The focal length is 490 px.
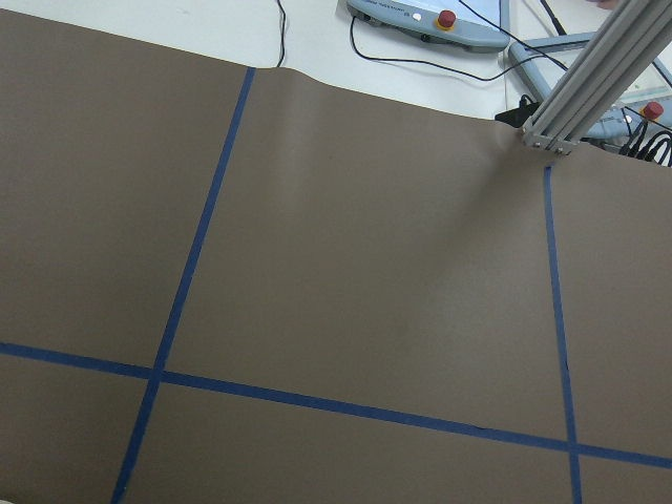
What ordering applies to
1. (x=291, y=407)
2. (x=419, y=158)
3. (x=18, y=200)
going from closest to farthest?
1. (x=291, y=407)
2. (x=18, y=200)
3. (x=419, y=158)

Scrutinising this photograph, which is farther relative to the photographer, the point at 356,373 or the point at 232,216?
the point at 232,216

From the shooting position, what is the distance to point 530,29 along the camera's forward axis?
938 millimetres

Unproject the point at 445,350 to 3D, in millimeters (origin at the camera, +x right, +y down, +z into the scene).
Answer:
(110, 97, 494)

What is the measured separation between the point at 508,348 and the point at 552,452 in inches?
4.12

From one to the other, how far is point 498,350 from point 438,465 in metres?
0.14

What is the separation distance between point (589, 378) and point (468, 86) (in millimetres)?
527

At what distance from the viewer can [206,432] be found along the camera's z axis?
42.0 cm

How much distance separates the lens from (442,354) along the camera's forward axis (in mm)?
492

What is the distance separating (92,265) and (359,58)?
55.8 centimetres

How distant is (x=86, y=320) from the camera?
0.45 m

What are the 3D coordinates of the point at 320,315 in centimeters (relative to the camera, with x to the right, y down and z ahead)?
(-1.6, 6.1, 48.7)

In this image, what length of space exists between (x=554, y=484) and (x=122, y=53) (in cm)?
67.0

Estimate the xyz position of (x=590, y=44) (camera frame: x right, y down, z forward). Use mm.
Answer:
(271, -224, 518)

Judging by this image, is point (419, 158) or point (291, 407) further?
point (419, 158)

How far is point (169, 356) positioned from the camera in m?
0.44

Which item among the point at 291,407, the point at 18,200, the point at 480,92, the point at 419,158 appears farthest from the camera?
the point at 480,92

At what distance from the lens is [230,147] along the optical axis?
561mm

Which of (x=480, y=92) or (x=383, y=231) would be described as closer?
(x=383, y=231)

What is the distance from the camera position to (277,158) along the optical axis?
56.5cm

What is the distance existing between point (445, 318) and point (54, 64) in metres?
0.53

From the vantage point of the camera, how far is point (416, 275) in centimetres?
52.8

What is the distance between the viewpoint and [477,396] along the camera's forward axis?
1.570ft
